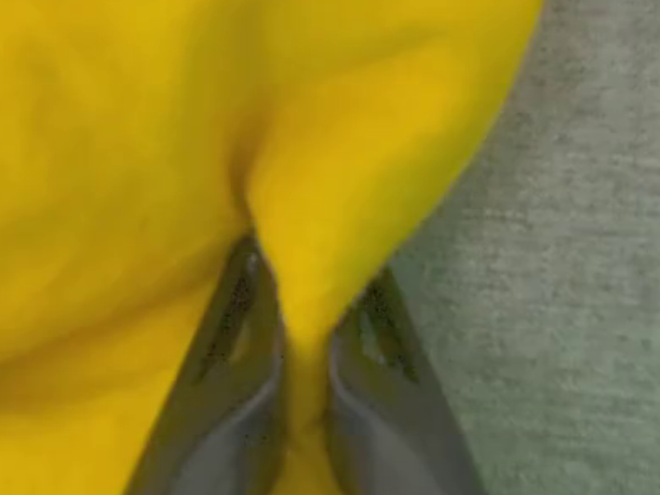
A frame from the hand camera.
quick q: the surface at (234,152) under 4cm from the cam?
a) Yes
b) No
b)
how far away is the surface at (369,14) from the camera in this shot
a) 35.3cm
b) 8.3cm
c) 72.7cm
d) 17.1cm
b)
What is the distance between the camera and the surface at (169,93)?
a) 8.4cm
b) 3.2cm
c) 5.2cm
a)
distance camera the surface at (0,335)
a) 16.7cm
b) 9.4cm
b)
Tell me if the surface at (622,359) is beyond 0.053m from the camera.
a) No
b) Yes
b)
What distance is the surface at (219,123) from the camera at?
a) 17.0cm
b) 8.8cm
b)
